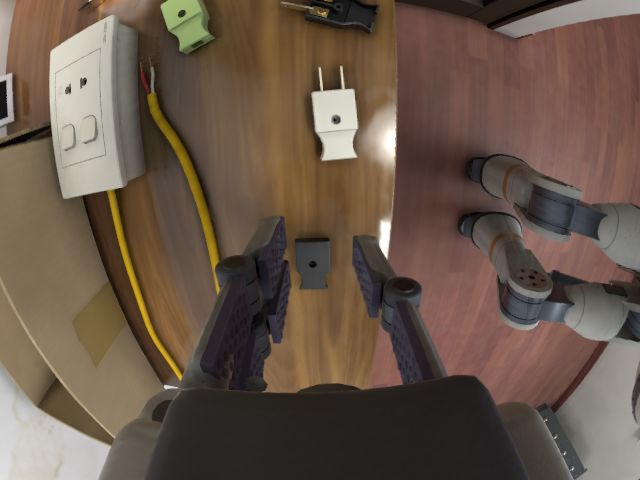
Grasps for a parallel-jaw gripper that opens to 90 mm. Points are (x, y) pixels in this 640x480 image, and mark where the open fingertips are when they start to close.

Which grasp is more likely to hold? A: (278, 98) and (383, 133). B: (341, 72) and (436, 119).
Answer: A

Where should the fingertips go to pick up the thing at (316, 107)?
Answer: [[296, 129], [371, 121]]

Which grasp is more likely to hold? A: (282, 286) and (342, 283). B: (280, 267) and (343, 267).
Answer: B

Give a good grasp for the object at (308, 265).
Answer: [[280, 261], [343, 261]]

